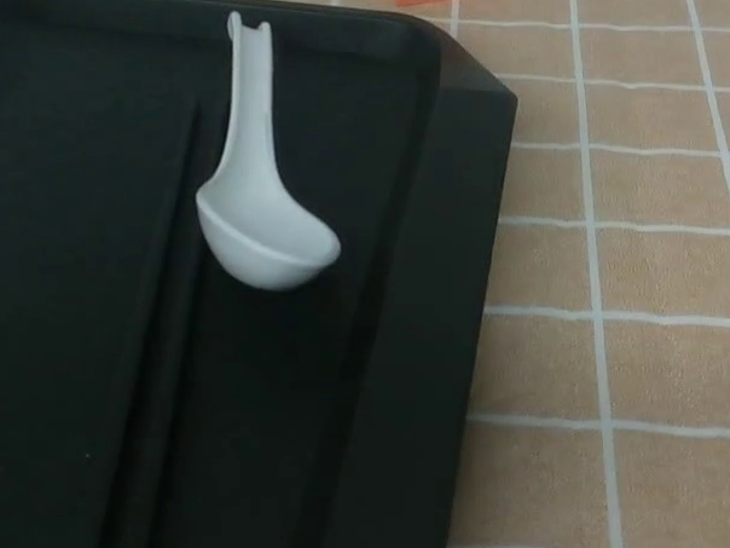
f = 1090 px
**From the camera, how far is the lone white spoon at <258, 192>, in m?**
0.331 m

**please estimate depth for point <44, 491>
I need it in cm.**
26.6 cm

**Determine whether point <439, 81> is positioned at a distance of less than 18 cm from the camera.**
No

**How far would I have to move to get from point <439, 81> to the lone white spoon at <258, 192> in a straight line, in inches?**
2.8 in

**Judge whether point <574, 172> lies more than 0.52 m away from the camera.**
No

